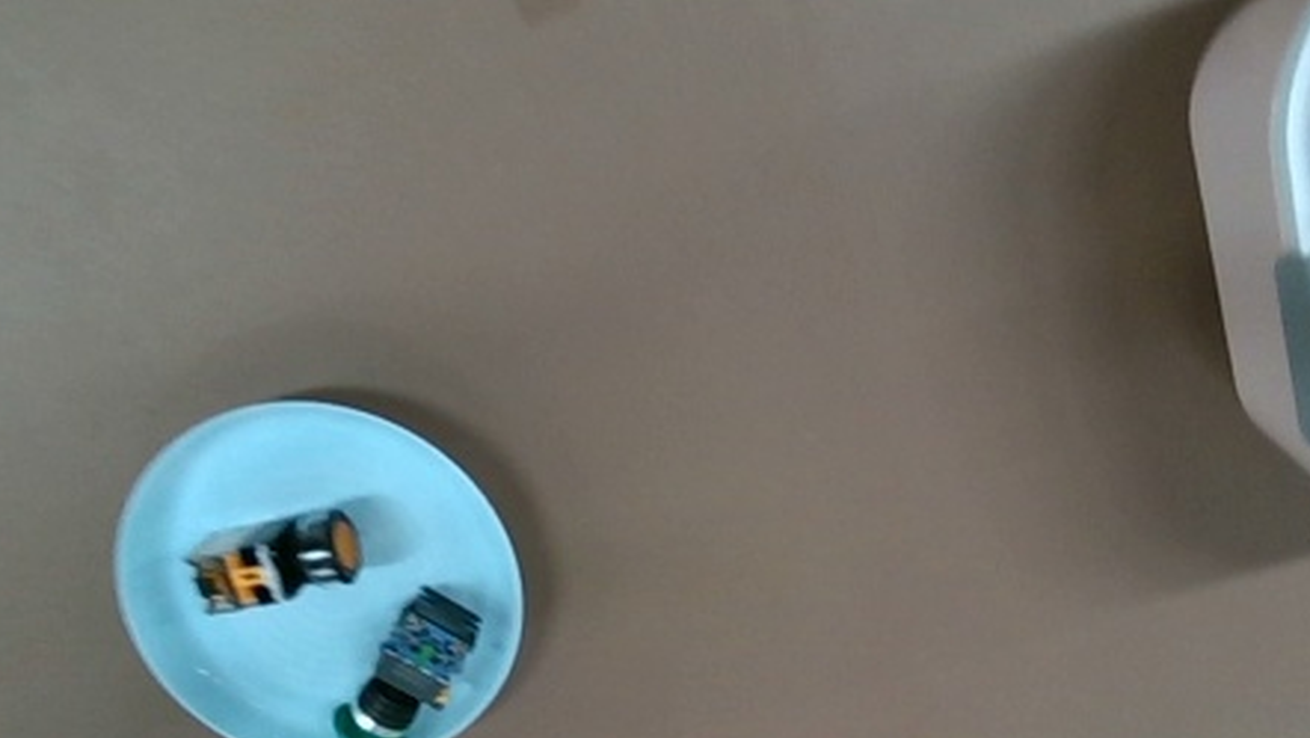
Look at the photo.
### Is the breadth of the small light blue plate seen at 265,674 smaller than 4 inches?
no

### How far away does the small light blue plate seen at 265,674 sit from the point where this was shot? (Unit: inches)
22.0

